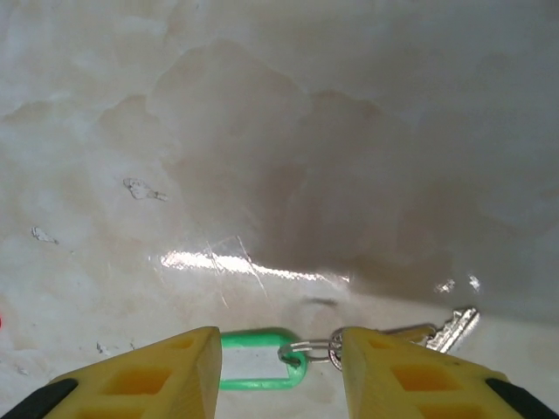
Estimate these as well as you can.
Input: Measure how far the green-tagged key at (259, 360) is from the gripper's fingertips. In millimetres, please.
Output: 40 millimeters from the fingertips.
